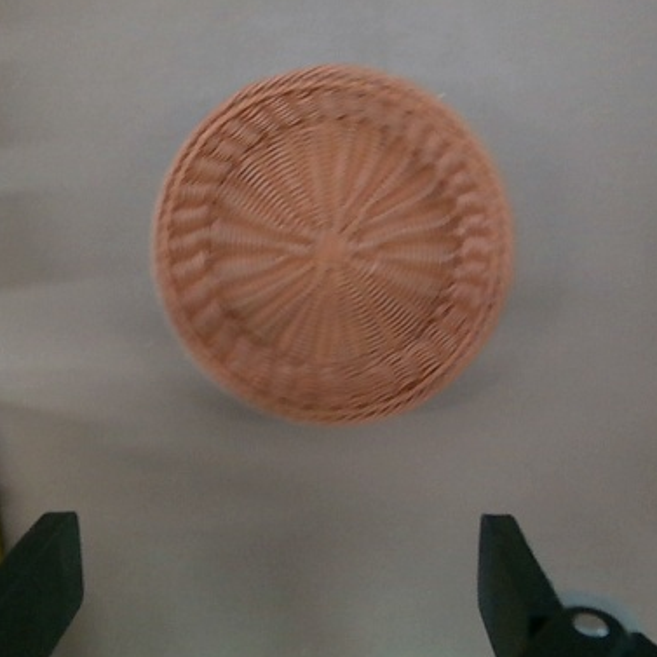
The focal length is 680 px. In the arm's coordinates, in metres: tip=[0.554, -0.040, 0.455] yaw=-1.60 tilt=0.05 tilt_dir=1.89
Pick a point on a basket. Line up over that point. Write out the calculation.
Basket: at (331, 244)
Where the gripper would land: (341, 275)
Gap right in the picture: about -0.008 m
Gap up in the picture: about 0.027 m
Picture right, in the arm's axes = (cos(yaw), sin(yaw)) = (cos(-1.60), sin(-1.60)) = (-0.029, -1.000)
Picture up, in the arm's axes = (-sin(yaw), cos(yaw)) = (1.000, -0.029)
Move = gap right * picture right + gap up * picture up = -0.008 * (-0.029, -1.000) + 0.027 * (1.000, -0.029) = (0.027, 0.007) m
Target = tip + move = (0.554, -0.040) + (0.027, 0.007) = (0.581, -0.033) m
Distance to move = sqrt(0.027^2 + 0.007^2) = 0.028 m
Lined up before the move (within 0.02 m)? 0.028 >= 0.02, so no
